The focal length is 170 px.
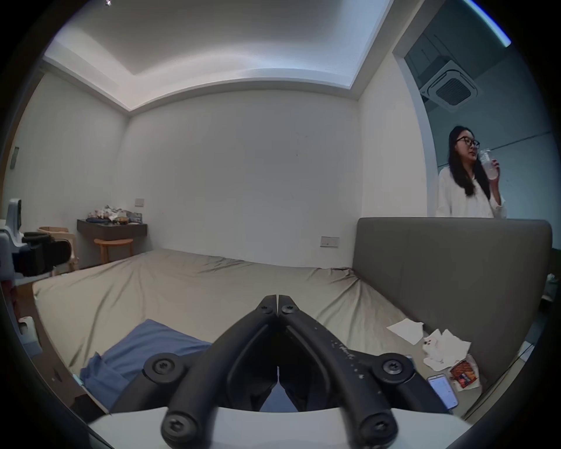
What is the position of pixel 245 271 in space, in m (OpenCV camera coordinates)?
(-0.268, 0.356, 1.228)

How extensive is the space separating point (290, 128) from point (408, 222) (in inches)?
52.50

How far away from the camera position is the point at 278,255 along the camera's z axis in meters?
1.501

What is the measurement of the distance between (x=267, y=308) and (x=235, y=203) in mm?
1484

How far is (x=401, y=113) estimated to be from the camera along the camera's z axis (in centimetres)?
76.2

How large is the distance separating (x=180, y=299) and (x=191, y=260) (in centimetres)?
70.0

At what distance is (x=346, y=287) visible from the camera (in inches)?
40.53

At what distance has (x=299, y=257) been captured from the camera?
1.497 m

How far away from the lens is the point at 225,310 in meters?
0.660

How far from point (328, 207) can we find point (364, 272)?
65.2cm

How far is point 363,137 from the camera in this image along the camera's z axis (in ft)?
4.575

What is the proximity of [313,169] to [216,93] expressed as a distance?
146.7cm

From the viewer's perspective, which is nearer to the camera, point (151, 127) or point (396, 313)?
point (396, 313)

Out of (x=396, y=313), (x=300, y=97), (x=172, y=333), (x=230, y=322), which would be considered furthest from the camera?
(x=300, y=97)

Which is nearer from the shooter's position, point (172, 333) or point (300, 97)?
point (172, 333)

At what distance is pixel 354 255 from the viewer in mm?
1411

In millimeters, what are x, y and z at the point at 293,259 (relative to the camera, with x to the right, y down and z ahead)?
(115, 315, 1499)

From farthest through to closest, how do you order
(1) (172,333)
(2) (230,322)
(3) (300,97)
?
(3) (300,97)
(2) (230,322)
(1) (172,333)

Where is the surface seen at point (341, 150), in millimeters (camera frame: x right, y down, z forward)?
(592, -729, 1454)

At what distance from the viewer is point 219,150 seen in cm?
147.7

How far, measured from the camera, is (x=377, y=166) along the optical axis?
3.831ft

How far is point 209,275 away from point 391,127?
5.557 ft

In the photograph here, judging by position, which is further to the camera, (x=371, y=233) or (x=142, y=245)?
(x=142, y=245)
